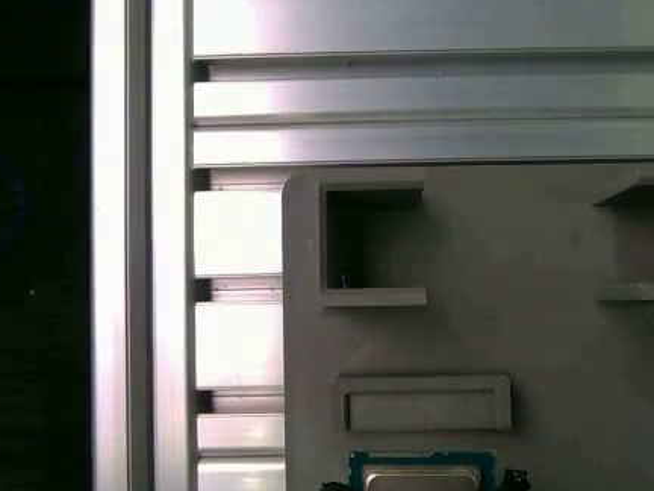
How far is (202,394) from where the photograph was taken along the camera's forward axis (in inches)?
8.69

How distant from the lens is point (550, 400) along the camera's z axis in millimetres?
198

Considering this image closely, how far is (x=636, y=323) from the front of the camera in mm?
197

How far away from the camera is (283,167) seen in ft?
0.732

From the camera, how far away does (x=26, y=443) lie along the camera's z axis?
1.107 meters

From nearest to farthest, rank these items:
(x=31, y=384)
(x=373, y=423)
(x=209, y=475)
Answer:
1. (x=373, y=423)
2. (x=209, y=475)
3. (x=31, y=384)

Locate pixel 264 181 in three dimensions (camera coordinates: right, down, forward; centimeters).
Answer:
(-2.3, -2.3, 22.5)

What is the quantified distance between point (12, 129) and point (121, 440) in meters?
1.106

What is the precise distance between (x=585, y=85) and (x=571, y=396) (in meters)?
0.112

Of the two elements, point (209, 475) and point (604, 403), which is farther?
point (209, 475)

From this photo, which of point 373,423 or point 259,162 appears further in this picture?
point 259,162

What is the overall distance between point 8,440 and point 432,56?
3.795ft

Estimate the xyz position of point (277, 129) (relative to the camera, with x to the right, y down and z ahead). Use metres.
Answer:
(-0.017, -0.042, 0.224)

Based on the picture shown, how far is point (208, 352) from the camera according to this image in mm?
220

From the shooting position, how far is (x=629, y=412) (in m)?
0.195

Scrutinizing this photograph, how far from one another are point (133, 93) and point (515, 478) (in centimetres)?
18.6

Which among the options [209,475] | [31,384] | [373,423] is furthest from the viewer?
[31,384]

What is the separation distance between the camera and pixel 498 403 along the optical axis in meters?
0.189

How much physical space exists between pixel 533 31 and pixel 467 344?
0.382 ft

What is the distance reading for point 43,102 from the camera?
116.1cm

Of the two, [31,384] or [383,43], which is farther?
[31,384]

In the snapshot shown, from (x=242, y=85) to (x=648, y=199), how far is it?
147 mm

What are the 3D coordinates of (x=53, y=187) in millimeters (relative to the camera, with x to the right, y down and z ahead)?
(-495, -105, 1146)
